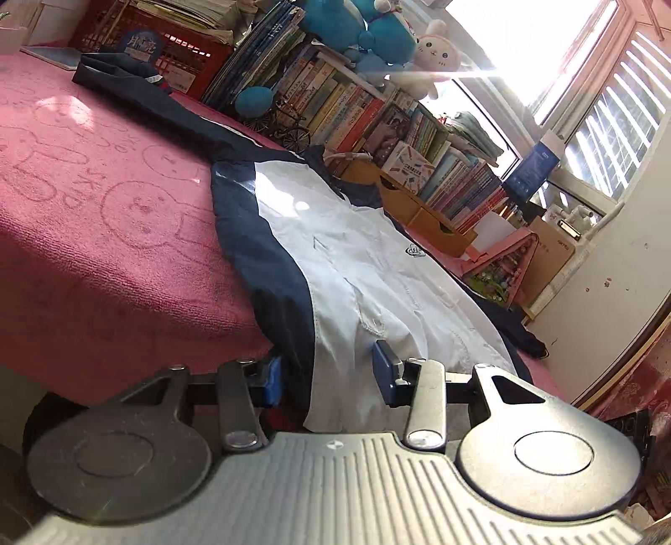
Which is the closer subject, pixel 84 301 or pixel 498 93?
pixel 84 301

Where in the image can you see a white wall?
(620, 260)

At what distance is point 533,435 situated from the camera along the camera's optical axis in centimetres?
5.2

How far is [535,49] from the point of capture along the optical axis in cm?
77.1

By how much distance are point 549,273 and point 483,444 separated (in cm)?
100.8

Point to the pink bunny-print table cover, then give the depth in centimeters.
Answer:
(92, 234), 13.4 centimeters

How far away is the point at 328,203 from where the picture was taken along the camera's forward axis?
1.461 ft

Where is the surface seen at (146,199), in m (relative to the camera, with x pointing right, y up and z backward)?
(-0.135, 0.052, -0.192)

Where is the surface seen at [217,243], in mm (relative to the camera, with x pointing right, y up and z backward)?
(-83, 20, -211)

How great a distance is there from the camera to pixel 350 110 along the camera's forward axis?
678mm

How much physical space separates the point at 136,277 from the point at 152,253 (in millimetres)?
26

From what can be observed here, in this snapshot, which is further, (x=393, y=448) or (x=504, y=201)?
(x=504, y=201)

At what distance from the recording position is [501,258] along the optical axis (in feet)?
2.603

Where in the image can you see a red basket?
(176, 45)

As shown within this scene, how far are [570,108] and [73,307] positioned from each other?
1.527m

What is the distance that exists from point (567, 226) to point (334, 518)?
1108 millimetres

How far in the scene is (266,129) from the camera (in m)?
0.633

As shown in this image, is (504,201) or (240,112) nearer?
(240,112)

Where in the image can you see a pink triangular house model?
(503, 263)

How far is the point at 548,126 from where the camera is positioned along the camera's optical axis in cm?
94.1

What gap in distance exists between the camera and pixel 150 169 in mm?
226
